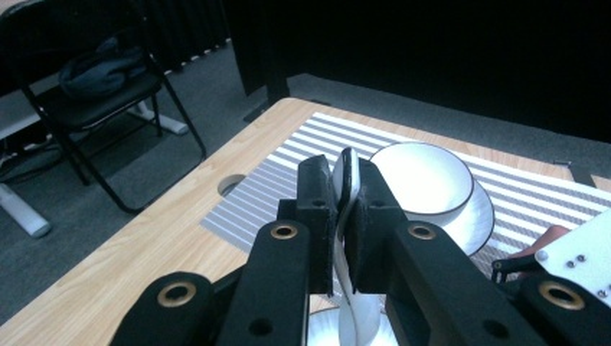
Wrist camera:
How far away does the point at (309, 35) sit from the point where this was shot?
About 1.62 m.
How far from the camera would you say the point at (267, 36) is?
Roughly 1.35 m from the viewpoint.
Report the depth value at the point at (330, 75).
I'd estimate 1.72 m.
Tell me how much more distant the point at (208, 78) is than the point at (451, 95).
It's 0.68 m deeper.
Is it the case that the point at (265, 81) is closer to the camera than the point at (175, 265)? (Y/N)
N
